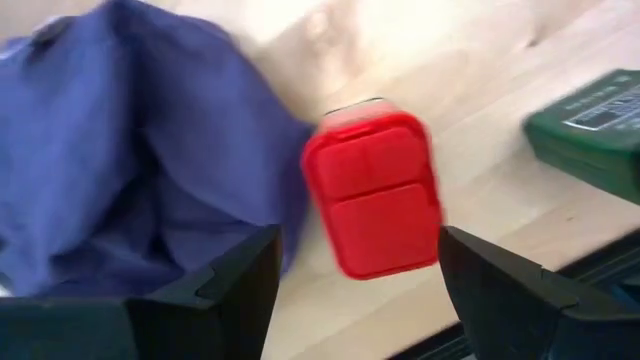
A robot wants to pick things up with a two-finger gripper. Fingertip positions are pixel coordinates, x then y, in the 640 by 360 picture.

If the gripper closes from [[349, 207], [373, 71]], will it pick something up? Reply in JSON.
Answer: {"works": false, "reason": "finger_hits_object"}

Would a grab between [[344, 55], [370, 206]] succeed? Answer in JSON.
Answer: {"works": false, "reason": "finger_hits_object"}

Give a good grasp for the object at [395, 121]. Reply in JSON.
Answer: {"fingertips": [[303, 201], [446, 162]]}

